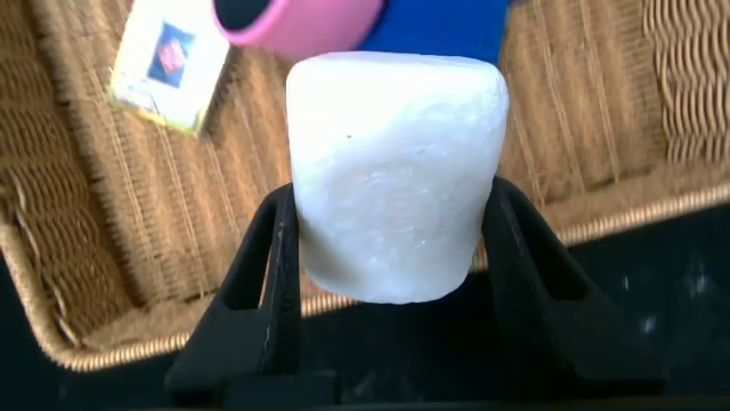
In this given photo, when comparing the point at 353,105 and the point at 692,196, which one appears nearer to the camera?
the point at 353,105

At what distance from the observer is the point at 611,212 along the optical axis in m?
0.19

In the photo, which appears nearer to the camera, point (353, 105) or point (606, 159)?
point (353, 105)

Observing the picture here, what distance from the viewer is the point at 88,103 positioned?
0.24 metres

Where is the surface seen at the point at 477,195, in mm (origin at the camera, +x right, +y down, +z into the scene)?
(35, -2, 108)

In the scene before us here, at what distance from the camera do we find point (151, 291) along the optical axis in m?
0.25

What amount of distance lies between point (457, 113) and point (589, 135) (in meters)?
0.20

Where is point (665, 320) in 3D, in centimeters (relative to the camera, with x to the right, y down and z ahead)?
(21.9, 8.3, 26.0)

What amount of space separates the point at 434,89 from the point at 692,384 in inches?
12.64

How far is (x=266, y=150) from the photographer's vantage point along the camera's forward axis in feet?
0.80

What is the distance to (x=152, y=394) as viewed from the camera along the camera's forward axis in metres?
0.27

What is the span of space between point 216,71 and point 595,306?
222 mm

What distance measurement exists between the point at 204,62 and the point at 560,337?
0.23m

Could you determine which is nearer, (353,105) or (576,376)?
(576,376)

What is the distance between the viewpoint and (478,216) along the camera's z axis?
0.373 ft

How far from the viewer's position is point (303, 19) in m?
0.17

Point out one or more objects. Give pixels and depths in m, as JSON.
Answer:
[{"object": "white block", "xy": [394, 171], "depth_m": 0.100}, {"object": "small card box", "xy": [165, 63], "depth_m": 0.222}]

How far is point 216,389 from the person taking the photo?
0.210 feet
